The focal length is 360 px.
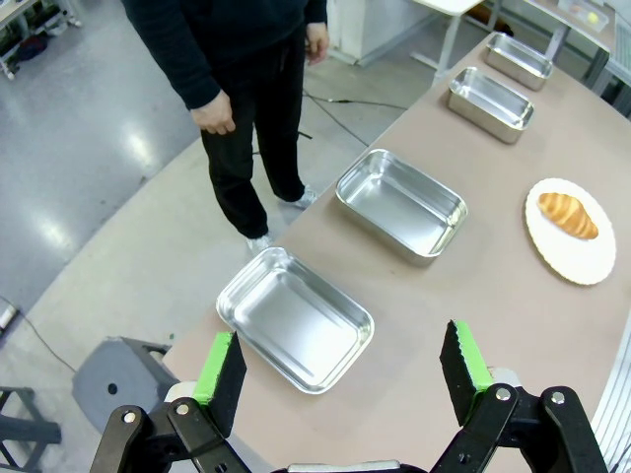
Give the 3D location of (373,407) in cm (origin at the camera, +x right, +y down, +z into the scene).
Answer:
(7.6, 22.0, 43.7)

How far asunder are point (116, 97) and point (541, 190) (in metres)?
2.497

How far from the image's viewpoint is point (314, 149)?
70.54 inches

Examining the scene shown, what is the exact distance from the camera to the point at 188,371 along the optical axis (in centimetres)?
45.9

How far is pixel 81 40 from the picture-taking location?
2544 millimetres

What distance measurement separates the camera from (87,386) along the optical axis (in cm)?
83.9

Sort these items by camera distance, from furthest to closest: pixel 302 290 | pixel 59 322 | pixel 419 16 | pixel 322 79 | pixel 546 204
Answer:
1. pixel 419 16
2. pixel 322 79
3. pixel 59 322
4. pixel 546 204
5. pixel 302 290

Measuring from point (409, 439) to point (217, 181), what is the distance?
0.973m

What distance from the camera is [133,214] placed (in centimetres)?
163.5

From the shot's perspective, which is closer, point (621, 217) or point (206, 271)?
point (621, 217)

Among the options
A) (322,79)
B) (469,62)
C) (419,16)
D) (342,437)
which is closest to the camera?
(342,437)

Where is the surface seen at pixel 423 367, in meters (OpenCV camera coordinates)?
(0.149, 0.174, 0.461)

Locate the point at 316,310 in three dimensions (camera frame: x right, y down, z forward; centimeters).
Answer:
(0.2, 9.8, 50.0)

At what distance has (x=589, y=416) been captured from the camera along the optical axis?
0.403 metres

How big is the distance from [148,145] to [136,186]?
0.952 feet

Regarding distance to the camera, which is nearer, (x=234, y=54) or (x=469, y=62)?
(x=234, y=54)

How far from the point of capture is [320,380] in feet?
1.484

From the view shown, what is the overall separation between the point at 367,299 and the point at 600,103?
91.9 centimetres

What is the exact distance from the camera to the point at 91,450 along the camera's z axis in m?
1.119

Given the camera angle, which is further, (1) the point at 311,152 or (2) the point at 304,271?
(1) the point at 311,152

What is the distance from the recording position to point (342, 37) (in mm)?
2002

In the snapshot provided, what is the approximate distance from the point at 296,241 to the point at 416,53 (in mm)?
2119

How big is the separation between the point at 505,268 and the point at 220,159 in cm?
81.6
